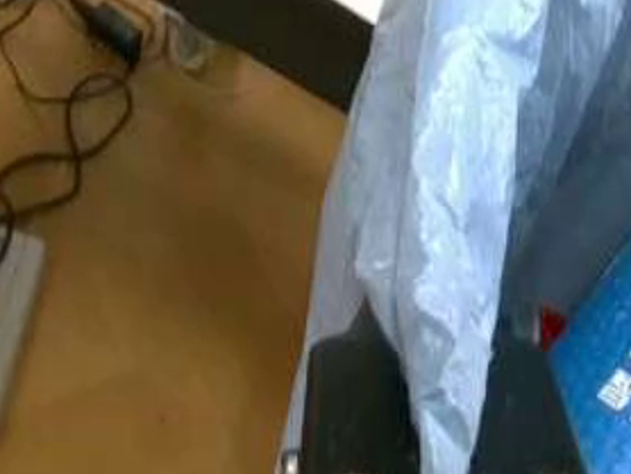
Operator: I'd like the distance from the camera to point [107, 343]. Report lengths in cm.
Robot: About 107.9 cm.
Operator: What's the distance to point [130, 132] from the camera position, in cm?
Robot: About 130.5 cm.
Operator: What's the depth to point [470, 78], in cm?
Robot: About 11.0 cm.
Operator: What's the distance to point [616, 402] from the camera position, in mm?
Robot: About 112 mm.
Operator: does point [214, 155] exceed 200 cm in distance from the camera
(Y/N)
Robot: N.
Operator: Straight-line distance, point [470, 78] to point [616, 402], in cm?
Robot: About 4.4 cm.
